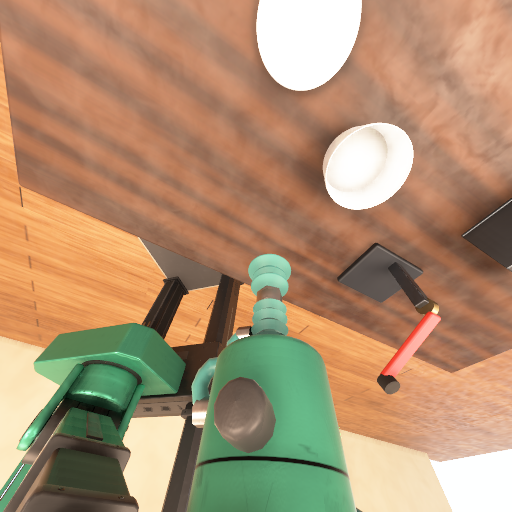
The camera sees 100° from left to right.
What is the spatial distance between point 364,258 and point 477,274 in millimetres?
251

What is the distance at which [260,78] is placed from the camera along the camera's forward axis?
0.273m

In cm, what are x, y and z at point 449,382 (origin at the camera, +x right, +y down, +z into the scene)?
(206.3, 134.8, 226.8)

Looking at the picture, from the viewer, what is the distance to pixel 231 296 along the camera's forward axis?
3.296 feet

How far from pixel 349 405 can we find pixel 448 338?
9.352 feet

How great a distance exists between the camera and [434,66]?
258 mm

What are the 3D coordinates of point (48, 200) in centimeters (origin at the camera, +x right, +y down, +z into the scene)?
(-121.4, -32.5, 124.5)

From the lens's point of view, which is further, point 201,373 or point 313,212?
point 313,212

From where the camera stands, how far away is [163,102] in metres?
0.293

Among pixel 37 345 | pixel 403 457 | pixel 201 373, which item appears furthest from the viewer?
pixel 403 457

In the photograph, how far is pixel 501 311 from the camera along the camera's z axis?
500 millimetres

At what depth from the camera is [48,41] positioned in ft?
0.861

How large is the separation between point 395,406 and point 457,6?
363.3 cm

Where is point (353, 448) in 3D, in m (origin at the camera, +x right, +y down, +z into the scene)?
(1.455, 2.874, 3.175)

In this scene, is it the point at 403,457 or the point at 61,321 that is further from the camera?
the point at 403,457

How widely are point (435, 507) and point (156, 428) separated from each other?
14.034 feet

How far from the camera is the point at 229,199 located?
371mm

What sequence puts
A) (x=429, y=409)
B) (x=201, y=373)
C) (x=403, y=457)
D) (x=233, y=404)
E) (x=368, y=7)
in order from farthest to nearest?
(x=403, y=457), (x=429, y=409), (x=368, y=7), (x=201, y=373), (x=233, y=404)

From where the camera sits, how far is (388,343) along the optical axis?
0.597 metres

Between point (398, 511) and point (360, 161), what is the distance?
4732 mm

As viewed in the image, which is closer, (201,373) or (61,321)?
(201,373)

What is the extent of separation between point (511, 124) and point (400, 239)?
0.654 feet

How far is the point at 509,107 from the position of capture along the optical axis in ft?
0.912
